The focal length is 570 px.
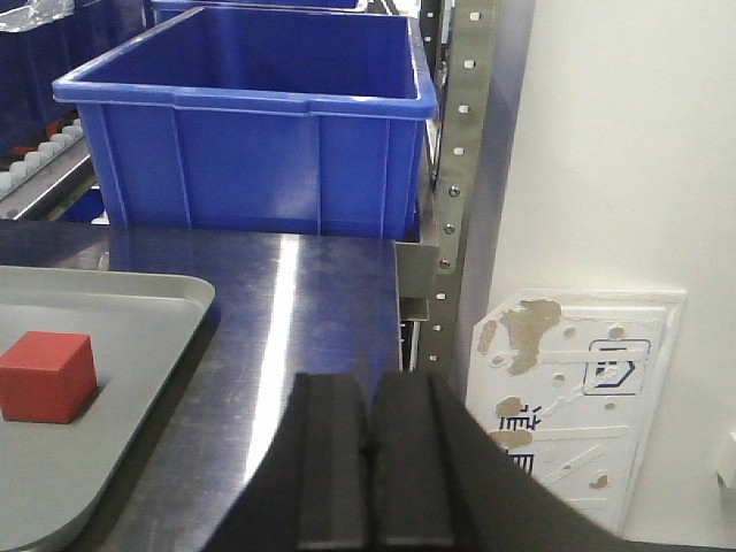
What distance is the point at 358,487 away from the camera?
0.08m

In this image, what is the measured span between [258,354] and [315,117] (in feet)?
0.80

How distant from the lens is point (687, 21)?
71.4 cm

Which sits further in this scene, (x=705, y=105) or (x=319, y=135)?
(x=705, y=105)

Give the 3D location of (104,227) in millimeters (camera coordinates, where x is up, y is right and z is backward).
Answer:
(29, -263, -575)

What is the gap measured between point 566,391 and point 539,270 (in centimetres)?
21.5

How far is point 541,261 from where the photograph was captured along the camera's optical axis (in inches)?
32.91

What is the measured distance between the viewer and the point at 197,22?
86.1 cm

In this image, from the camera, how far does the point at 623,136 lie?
30.35 inches

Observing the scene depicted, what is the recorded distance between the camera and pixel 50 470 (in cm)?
28.2

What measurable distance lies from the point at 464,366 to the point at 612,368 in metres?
0.23

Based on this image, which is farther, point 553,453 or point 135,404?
point 553,453

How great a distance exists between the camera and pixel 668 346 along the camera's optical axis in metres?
0.90

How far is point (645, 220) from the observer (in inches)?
32.23

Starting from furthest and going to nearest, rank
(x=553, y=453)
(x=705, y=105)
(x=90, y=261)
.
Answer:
(x=553, y=453) → (x=705, y=105) → (x=90, y=261)

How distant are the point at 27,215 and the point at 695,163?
2.734 ft

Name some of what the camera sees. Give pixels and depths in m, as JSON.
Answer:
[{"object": "red block", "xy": [45, 377], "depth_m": 0.301}, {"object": "white wall", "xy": [622, 139], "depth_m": 0.772}]

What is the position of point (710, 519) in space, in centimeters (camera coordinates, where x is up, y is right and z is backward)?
(-48.2, 62.4, -105.2)
